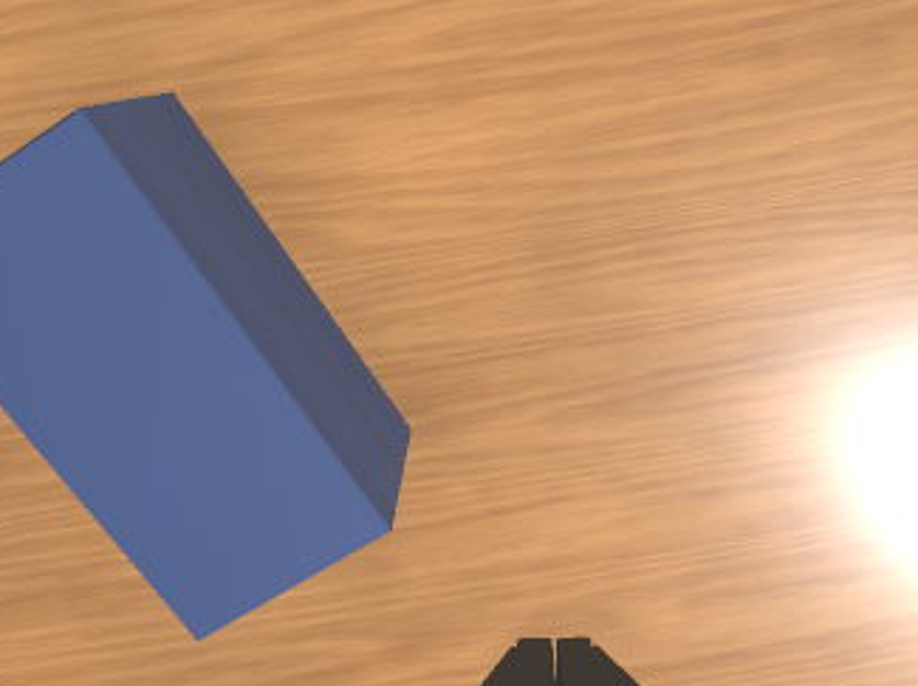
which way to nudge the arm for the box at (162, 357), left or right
left
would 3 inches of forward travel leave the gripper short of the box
No
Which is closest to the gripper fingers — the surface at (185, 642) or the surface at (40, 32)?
surface at (185, 642)
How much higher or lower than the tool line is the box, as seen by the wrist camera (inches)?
up: 1.7
